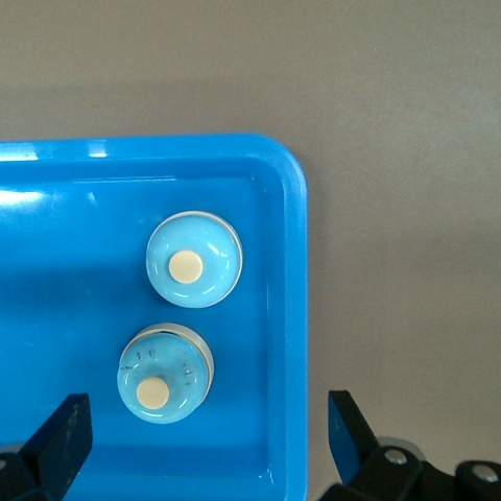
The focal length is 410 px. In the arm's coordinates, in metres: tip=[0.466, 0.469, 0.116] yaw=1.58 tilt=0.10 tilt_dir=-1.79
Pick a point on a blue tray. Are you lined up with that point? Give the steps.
Blue tray: pixel (30, 232)
Going straight down, the gripper lands at: (235, 323)
Gap right in the picture ≈ -0.142 m
Gap up in the picture ≈ 0.064 m
Picture right, in the arm's axes = (cos(yaw), sin(yaw)) = (cos(1.58), sin(1.58)) = (-0.009, 1.000)
Picture up, in the arm's axes = (-sin(yaw), cos(yaw)) = (-1.000, -0.009)
Move = gap right × picture right + gap up × picture up = -0.142 × (-0.009, 1.000) + 0.064 × (-1.000, -0.009) = (-0.063, -0.143) m
Goal = tip + move = (0.466, 0.469) + (-0.063, -0.143) = (0.403, 0.326) m
Length of the move = √((-0.063)² + (-0.143)²) = 0.156 m
Lined up (within 0.02 m)? 0.156 ≥ 0.02, so no
